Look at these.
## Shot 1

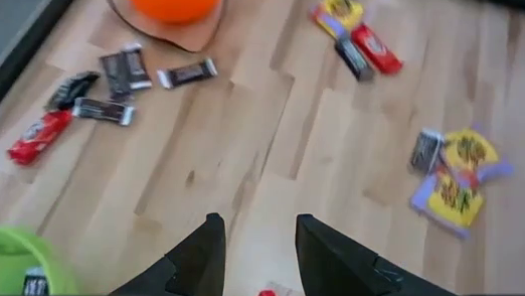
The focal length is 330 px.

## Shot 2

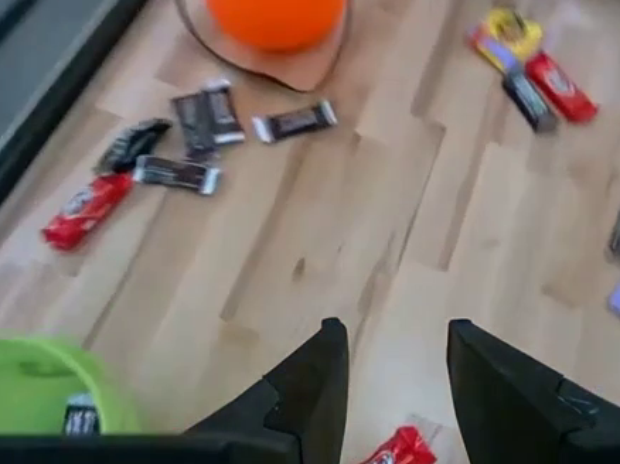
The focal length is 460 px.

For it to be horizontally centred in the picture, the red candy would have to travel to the right.
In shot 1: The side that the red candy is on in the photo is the left.
